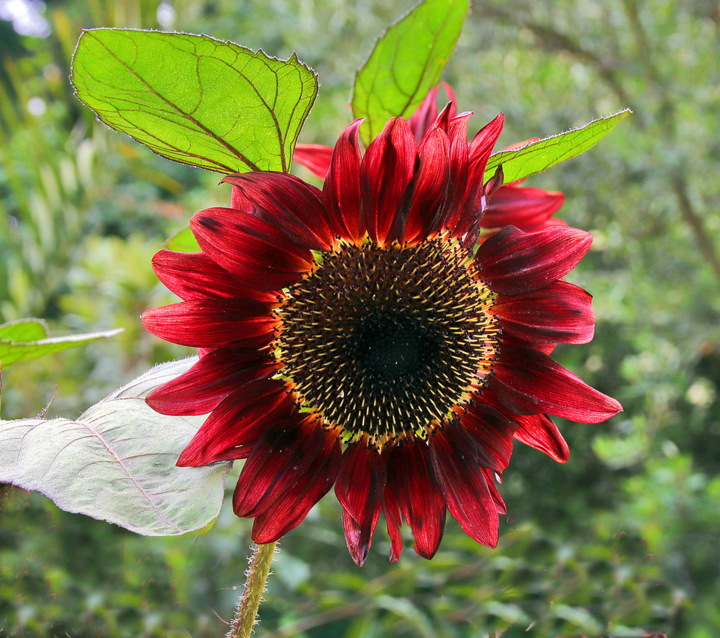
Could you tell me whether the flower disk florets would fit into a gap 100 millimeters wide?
yes
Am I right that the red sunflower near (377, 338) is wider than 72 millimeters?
yes
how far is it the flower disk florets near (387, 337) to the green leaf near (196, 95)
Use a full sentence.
The direct distance between the flower disk florets near (387, 337) and the green leaf near (196, 95) works out to 98 millimeters.
